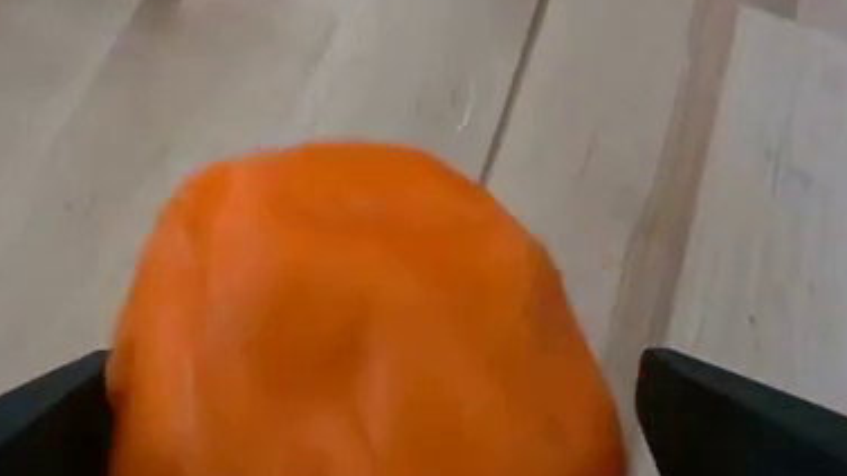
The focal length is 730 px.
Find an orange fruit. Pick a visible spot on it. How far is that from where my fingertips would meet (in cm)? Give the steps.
Where the fingertips would meet: pixel (388, 376), depth ~ 11.0 cm
Orange fruit: pixel (367, 465), depth ~ 7.4 cm
Ahead = object depth - fingertip depth = 7.4 - 11.0 = -3.6 cm
Right of the fingertips ~ -0.5 cm
Down from the fingertips ~ 0.3 cm
Straight-line distance = sqrt(ahead**2 + right**2 + down**2) = sqrt((-3.6)**2 + (-0.5)**2 + 0.3**2) = 3.6 cm
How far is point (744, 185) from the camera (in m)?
0.158
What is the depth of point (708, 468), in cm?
9.0
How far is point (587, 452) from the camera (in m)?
0.081
